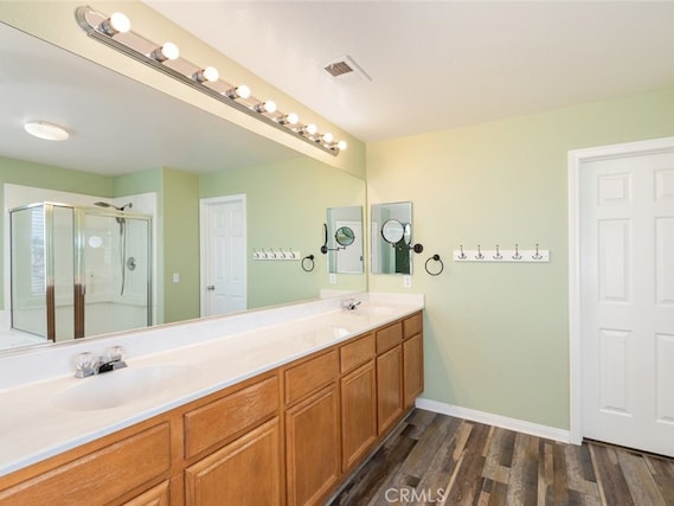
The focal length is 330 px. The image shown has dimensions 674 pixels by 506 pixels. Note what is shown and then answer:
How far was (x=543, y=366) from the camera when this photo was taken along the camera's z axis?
2365 mm

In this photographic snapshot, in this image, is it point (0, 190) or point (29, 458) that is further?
point (0, 190)

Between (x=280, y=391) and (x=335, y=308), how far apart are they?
1.34 m

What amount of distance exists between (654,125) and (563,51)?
0.97 m

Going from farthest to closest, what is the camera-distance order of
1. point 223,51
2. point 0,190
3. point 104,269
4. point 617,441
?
point 617,441
point 223,51
point 104,269
point 0,190

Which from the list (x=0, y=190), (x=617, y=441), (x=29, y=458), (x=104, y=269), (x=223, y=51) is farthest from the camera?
(x=617, y=441)

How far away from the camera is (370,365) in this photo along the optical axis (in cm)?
208

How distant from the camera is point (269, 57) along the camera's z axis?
1.75 metres

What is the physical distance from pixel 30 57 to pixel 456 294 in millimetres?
2701

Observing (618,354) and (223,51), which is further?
(618,354)

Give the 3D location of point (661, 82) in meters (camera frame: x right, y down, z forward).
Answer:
(1.97, -1.03, 1.94)

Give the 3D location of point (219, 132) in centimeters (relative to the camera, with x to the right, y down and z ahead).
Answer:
(-62, -64, 180)

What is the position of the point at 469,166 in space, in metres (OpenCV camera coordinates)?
(1.07, -0.69, 2.62)

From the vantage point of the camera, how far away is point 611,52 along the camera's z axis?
65.6 inches

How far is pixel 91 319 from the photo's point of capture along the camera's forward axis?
137cm

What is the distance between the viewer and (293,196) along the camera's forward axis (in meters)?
2.36

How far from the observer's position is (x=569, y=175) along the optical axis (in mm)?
2266

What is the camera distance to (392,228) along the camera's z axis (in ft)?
9.73

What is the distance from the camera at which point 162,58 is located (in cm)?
141

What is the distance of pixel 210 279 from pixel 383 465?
1.58 metres

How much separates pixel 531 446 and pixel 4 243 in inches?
119

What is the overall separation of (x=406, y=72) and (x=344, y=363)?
65.8 inches

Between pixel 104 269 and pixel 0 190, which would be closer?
pixel 0 190
